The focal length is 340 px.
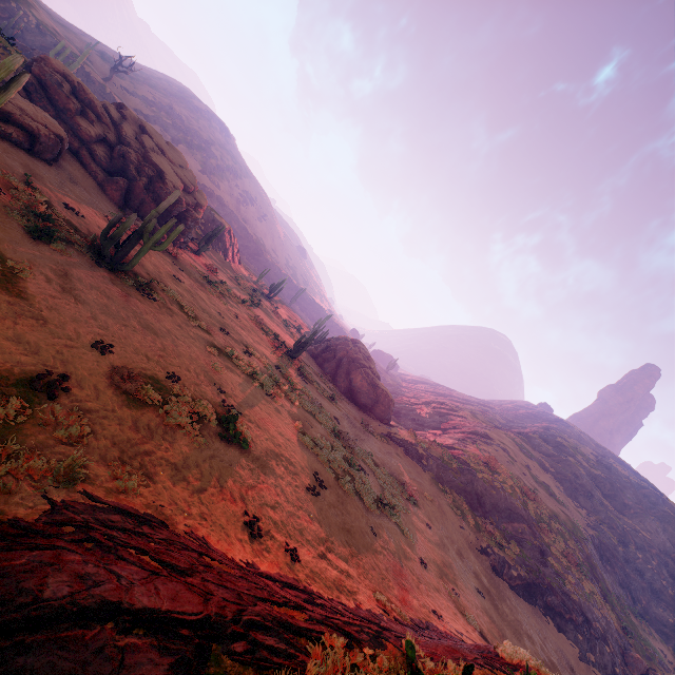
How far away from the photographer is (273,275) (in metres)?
71.5

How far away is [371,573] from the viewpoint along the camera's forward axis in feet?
34.5

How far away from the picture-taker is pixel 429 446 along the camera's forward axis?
32156 millimetres

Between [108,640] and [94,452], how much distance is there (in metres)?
4.32

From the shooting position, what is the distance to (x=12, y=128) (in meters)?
14.4

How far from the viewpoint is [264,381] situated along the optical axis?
1656 centimetres

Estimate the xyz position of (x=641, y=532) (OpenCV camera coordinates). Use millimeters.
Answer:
(43106, 27567, 47812)

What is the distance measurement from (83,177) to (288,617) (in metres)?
23.3

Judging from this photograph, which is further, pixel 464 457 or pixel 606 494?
pixel 606 494

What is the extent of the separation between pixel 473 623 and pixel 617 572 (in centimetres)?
4117

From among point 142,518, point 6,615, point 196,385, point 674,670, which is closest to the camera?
point 6,615

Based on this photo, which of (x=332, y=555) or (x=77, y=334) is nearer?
(x=77, y=334)

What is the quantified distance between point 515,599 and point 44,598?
29.1 metres

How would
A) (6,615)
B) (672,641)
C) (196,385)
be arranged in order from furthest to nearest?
(672,641) > (196,385) > (6,615)

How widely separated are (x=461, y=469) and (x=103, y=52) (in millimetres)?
92288

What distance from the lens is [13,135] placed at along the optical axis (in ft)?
47.3

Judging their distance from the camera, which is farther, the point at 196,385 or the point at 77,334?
the point at 196,385

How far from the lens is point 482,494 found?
2950cm

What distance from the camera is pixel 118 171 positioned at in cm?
2125

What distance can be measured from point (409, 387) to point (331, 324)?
75.5 feet

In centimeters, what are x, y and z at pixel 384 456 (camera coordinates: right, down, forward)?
(353, 893, 2541)

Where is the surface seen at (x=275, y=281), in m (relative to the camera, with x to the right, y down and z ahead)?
(-13.12, -12.00, 71.75)

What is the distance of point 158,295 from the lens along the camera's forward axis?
47.2 feet
